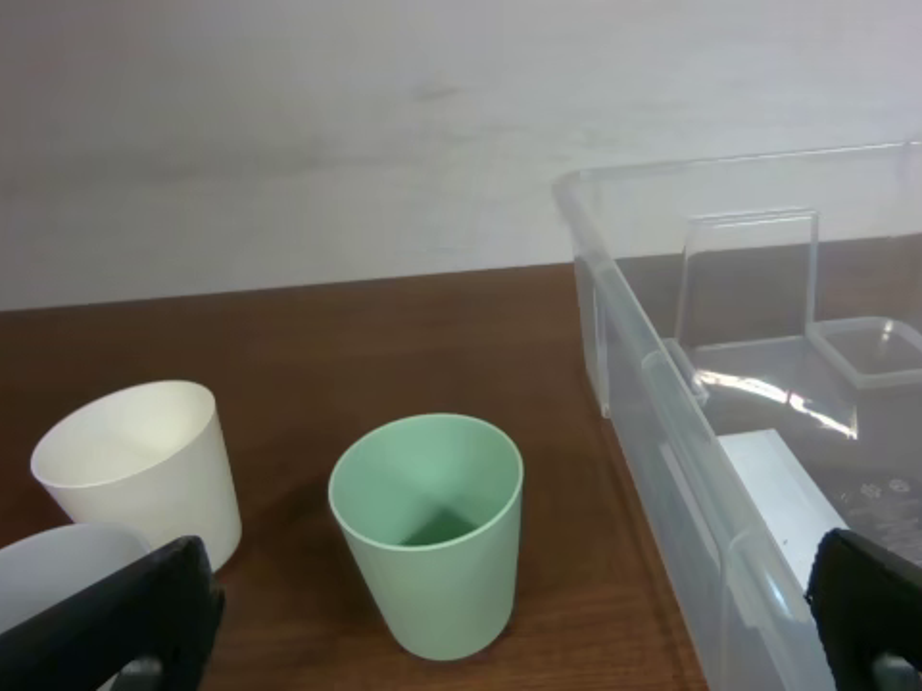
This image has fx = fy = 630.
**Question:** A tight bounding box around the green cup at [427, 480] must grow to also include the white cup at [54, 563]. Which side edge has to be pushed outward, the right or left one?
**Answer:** Left

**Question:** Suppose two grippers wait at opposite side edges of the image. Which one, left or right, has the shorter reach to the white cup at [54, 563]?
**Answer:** Left

